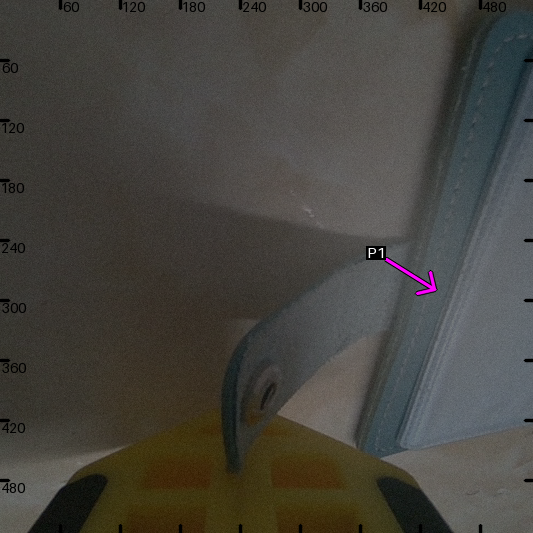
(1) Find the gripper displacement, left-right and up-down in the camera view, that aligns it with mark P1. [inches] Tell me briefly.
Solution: Go 1.6 inches right and 1.1 inches up.
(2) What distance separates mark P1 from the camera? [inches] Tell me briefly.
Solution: Its depth is about 3.5 inches.
